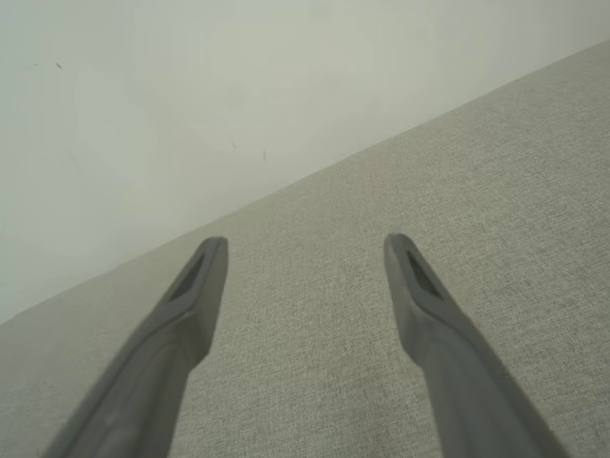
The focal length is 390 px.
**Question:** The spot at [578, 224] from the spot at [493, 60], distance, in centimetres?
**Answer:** 43.3 centimetres

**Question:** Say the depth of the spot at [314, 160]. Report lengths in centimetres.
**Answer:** 63.9 centimetres

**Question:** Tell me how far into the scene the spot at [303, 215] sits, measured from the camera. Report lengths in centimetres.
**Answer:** 37.7 centimetres

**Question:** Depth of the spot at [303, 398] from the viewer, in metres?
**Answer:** 0.211 metres

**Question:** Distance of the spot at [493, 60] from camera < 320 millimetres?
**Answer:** No

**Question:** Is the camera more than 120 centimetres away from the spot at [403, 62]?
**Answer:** No

